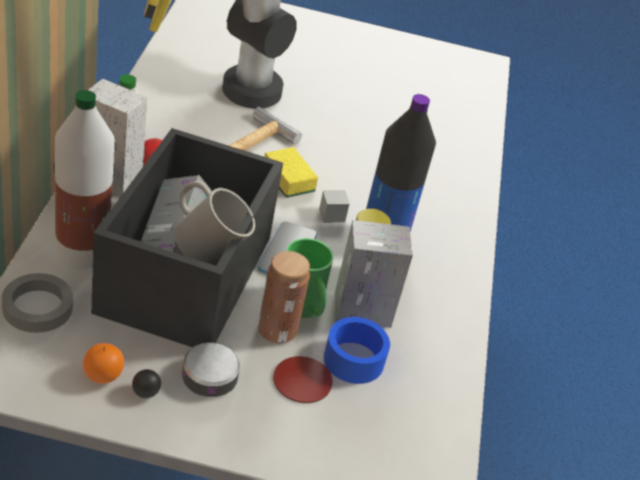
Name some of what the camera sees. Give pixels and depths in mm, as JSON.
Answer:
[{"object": "box", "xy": [373, 272], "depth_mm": 1642}, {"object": "bottle", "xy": [82, 181], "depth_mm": 1591}]

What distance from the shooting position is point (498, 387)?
271.0cm

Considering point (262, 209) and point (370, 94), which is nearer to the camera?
point (262, 209)

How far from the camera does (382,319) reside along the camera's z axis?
1.71m

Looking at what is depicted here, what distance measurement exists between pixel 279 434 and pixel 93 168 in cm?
48.8

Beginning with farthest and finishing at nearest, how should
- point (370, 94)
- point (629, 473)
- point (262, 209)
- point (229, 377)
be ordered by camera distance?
1. point (629, 473)
2. point (370, 94)
3. point (262, 209)
4. point (229, 377)

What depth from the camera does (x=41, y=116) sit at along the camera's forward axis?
7.797 ft

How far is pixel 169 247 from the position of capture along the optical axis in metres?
1.63

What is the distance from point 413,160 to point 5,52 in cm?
88.4

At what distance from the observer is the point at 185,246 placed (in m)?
1.59

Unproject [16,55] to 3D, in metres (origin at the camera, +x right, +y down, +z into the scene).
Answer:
(-0.619, -0.376, 2.126)

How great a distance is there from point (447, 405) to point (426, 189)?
54.4 centimetres

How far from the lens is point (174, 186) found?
1710 millimetres

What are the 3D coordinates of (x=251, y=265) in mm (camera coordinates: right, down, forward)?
(-114, 43, 1738)

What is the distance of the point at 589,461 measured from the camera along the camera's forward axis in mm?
2573

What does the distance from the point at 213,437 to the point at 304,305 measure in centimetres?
29.1

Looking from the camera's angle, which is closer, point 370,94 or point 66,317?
point 66,317

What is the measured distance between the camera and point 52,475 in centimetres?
228.9
